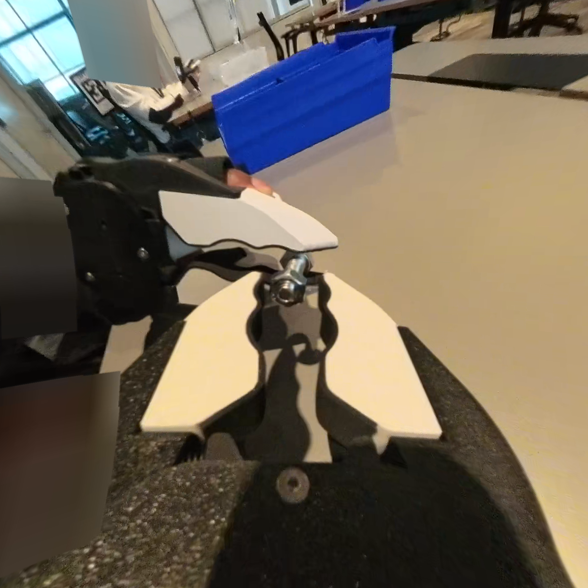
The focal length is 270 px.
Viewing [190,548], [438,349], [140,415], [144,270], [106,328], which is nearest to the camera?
[190,548]

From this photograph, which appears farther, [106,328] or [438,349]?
[106,328]

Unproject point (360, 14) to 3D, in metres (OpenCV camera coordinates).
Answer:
(0.587, -2.463, 2.411)

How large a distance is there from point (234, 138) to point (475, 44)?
1.763ft

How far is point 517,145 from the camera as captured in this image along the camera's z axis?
28.9 centimetres

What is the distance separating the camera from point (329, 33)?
3334 mm

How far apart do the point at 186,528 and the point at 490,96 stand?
0.541 m

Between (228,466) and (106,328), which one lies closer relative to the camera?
(228,466)

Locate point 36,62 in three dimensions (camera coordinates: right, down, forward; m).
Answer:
(-3.668, -3.299, 3.841)

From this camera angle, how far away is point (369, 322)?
92 mm

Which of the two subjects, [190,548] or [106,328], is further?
[106,328]

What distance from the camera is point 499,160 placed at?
0.927 feet

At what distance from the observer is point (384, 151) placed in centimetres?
37.3

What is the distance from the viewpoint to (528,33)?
244.2cm

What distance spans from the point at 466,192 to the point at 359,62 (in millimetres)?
286

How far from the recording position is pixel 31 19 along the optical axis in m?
3.785

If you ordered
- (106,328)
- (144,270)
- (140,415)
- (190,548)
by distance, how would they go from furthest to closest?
(106,328)
(144,270)
(140,415)
(190,548)

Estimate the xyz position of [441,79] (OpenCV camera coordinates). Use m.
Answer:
(0.261, -0.380, 0.487)

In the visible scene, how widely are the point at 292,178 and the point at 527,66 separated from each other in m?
0.382

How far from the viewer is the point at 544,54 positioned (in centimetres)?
41.4

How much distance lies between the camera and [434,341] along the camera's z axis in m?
0.181

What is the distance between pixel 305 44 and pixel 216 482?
19.430ft

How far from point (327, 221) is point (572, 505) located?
0.269 m
